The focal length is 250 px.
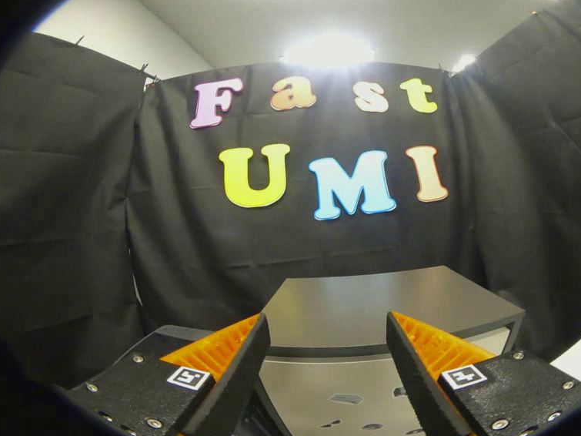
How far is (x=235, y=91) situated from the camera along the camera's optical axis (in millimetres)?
1162

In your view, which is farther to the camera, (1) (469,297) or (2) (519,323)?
(1) (469,297)

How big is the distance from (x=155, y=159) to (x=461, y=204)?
143.2 centimetres

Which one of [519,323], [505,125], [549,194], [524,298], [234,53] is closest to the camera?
[519,323]

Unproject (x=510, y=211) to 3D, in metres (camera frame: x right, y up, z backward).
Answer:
(0.842, 0.023, -0.702)

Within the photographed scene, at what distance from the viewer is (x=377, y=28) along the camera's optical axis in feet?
5.964

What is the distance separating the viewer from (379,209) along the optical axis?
1001mm

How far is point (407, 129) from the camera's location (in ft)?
3.349

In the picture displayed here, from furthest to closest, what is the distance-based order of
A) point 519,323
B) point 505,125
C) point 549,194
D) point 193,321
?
1. point 193,321
2. point 505,125
3. point 549,194
4. point 519,323

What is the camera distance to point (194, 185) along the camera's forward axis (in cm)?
107.9

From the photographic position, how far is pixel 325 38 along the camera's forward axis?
2125mm

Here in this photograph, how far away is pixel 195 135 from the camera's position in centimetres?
112.6

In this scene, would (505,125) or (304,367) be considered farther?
(505,125)

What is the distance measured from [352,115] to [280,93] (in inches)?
15.69

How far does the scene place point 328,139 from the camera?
108.2 cm

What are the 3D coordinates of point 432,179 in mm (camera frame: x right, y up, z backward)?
(614, 195, -961)

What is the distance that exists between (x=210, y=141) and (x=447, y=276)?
1.144 metres

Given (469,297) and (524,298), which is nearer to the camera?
(469,297)

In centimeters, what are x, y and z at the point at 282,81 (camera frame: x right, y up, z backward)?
(-7.7, 82.6, -116.0)

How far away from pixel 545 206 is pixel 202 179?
4.622 ft

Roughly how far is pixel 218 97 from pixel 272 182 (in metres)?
0.634

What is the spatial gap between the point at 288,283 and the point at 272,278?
1.726 ft

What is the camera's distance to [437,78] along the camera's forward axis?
40.72 inches
